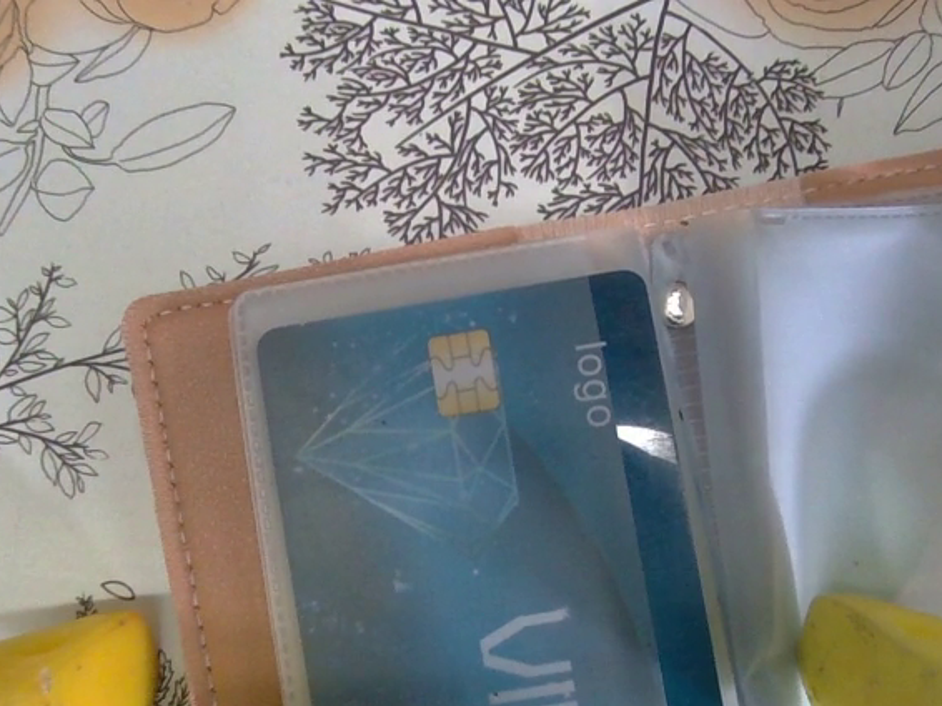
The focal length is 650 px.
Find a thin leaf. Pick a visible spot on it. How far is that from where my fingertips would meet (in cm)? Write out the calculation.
Where the fingertips would meet: pixel (475, 638), depth ≈ 9.4 cm
Thin leaf: pixel (170, 137), depth ≈ 10.1 cm
Forward = object depth − fingertip depth = 10.1 − 9.4 = 0.7 cm
Right of the fingertips ≈ -4.8 cm
Down from the fingertips ≈ -7.6 cm
Straight-line distance = √(forward² + right² + down²) = √(0.7² + (-4.8)² + (-7.6)²) = 9.0 cm
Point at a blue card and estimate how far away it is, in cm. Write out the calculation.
Pixel: (503, 628)
Edges: (296, 597), (690, 531)
Apparent span = √((690 − 296)² + (597 − 531)²) = 399 px
True span ≈ 5.4 cm
Distance from the camera = focal length × true span / apparent span = 650 × 5.4 / 399 = 8.8 cm
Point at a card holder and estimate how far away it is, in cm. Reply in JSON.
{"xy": [182, 337], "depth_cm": 9.6}
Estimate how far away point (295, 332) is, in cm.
9.0
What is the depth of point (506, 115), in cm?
10.1
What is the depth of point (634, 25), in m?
0.10
